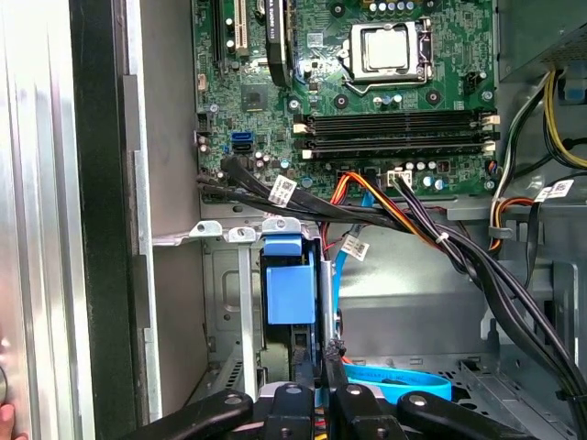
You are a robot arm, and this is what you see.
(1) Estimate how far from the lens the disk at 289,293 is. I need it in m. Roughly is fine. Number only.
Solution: 0.16
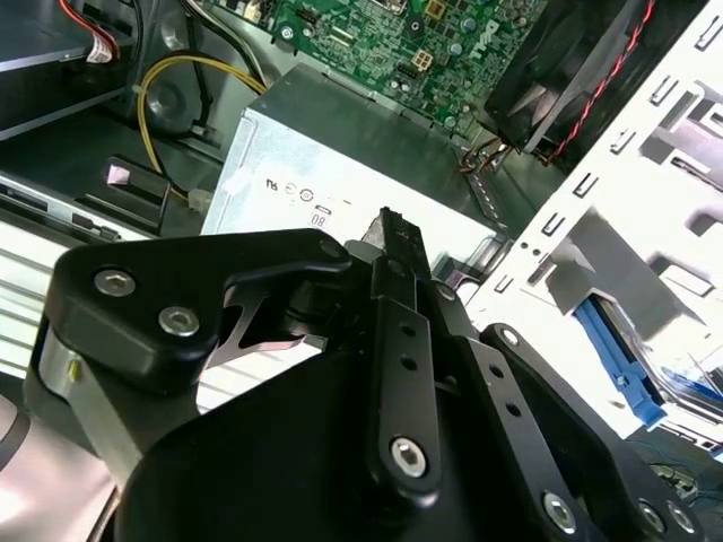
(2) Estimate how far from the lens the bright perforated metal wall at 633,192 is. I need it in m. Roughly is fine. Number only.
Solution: 0.36
